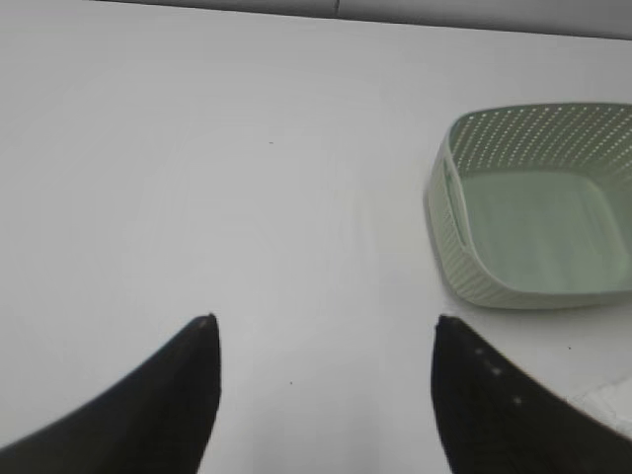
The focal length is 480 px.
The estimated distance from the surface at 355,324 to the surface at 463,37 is thirty-nine centimetres.
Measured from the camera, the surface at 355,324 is forty-one centimetres away.
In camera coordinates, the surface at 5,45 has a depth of fifty centimetres.
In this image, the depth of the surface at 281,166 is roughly forty-eight centimetres.
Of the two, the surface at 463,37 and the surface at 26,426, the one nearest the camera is the surface at 26,426.
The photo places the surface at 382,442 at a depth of thirty-seven centimetres.
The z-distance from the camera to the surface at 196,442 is ten centimetres.
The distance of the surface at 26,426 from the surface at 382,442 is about twenty-six centimetres.
